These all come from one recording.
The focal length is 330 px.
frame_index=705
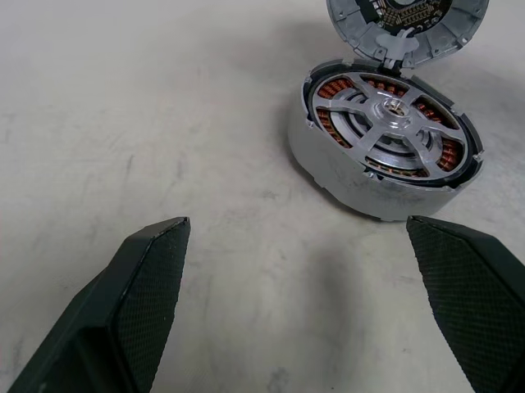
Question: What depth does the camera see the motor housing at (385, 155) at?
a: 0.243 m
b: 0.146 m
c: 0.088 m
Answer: b

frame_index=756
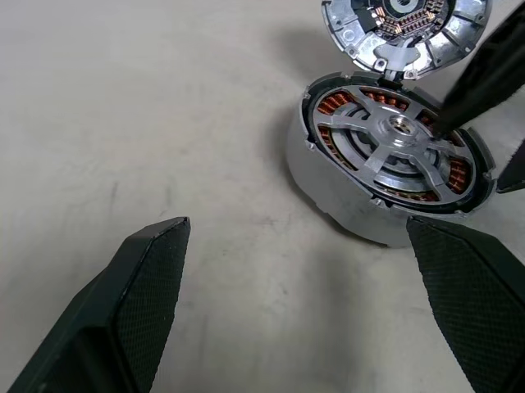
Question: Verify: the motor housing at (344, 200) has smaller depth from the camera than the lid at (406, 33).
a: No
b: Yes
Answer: b

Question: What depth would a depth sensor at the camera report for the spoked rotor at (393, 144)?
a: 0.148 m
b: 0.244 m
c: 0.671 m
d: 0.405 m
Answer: a

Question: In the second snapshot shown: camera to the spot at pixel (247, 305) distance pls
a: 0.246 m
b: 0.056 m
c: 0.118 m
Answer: c

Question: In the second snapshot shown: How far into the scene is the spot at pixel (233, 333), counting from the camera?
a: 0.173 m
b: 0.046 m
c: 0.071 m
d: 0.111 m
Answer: d

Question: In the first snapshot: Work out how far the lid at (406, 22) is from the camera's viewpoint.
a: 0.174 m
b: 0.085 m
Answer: a

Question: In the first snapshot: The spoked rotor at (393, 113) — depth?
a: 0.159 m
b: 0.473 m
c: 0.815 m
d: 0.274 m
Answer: a

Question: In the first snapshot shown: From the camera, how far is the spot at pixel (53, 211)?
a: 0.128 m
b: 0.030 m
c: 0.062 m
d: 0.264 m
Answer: a

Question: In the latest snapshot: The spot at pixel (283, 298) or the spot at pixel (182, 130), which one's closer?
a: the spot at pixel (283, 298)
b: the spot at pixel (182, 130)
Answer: a

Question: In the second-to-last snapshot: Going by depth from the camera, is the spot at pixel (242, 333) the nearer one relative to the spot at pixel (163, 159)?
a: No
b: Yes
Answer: b

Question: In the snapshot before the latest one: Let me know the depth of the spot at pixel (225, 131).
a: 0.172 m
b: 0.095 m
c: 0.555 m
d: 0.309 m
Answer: a

